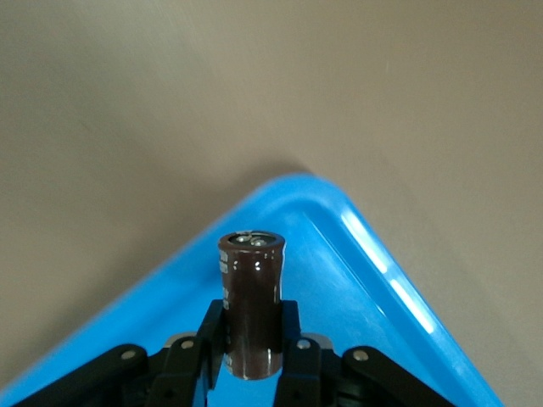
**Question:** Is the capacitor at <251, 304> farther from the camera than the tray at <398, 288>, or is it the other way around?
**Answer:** The tray.

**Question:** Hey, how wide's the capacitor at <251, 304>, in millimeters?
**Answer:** 25mm.

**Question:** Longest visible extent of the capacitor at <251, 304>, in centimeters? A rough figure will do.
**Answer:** 7cm.

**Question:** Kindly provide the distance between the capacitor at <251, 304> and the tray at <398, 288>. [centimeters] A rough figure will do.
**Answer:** 10cm.

